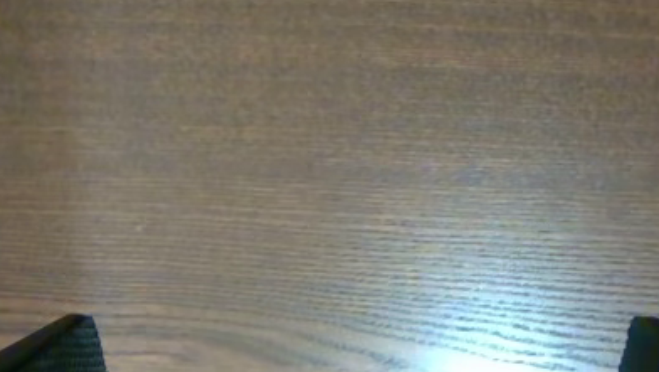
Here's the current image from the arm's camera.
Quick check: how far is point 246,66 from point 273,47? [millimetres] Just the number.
13
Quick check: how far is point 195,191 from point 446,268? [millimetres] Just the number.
112
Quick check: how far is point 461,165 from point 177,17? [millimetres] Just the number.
129
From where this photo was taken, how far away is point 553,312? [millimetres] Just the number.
239
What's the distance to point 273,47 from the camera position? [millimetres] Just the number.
215
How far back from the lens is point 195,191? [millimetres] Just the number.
233
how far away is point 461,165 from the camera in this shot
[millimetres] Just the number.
224
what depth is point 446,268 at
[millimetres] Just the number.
237
